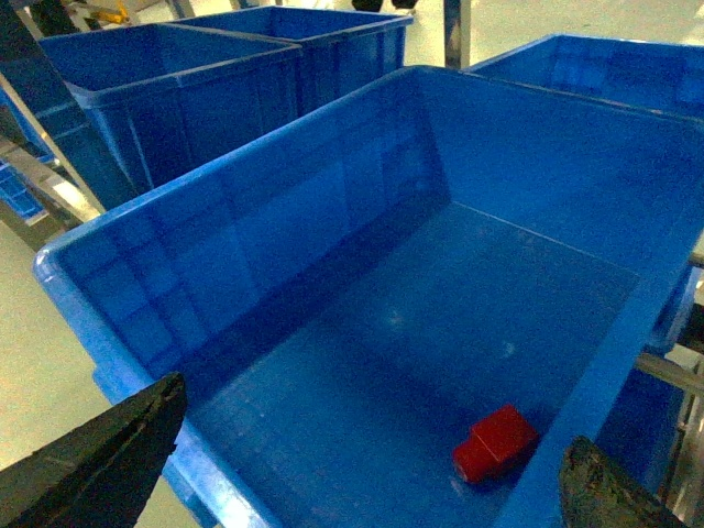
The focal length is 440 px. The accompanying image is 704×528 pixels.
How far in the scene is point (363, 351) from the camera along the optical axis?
415mm

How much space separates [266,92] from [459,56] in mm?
387

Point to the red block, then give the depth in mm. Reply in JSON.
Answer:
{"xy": [495, 443], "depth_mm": 311}

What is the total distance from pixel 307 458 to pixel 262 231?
207 millimetres

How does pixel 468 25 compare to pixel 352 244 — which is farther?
pixel 468 25

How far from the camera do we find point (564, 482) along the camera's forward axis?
0.312 feet

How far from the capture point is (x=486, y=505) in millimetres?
309

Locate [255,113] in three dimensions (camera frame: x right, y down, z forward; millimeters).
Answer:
(-161, -252, 681)

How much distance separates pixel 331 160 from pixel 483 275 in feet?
0.669

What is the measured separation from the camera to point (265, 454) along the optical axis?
1.160 ft

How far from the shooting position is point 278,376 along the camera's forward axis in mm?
395

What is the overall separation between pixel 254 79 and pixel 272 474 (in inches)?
21.40

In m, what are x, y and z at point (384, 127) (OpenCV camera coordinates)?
(0.029, -0.178, 0.525)

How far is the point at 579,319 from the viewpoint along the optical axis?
42.8 centimetres

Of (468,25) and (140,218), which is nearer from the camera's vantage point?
(140,218)

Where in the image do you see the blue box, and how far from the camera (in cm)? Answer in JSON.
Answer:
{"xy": [275, 221], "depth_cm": 43.0}

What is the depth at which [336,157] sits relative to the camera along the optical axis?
1.531ft

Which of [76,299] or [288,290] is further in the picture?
[288,290]

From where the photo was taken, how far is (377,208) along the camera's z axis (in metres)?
0.539
